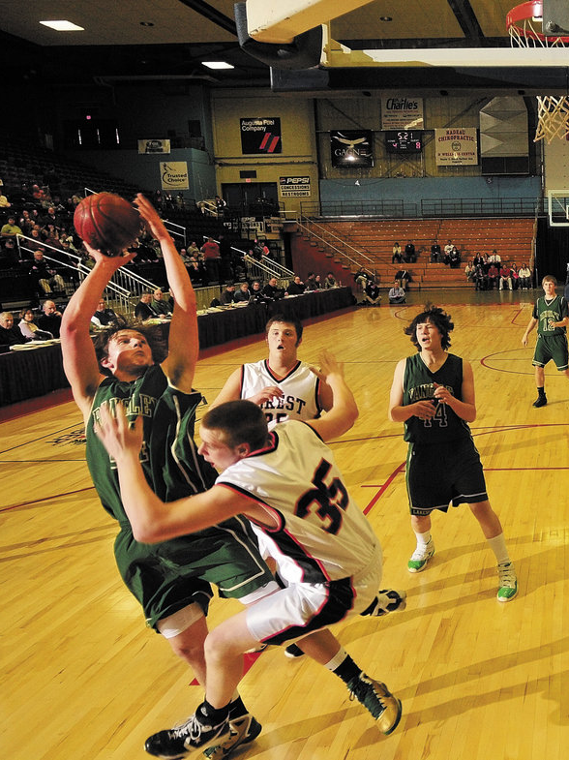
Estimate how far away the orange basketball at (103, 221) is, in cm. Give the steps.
Opposite edges: (73, 224), (142, 224)
Physical size ≈ 25.5 cm
Apparent size = 142 - 73 = 69 px
Focal length ≈ 700 px
Depth = focal length * physical size / apparent size = 700 * 25.5 / 69 = 258.7 cm
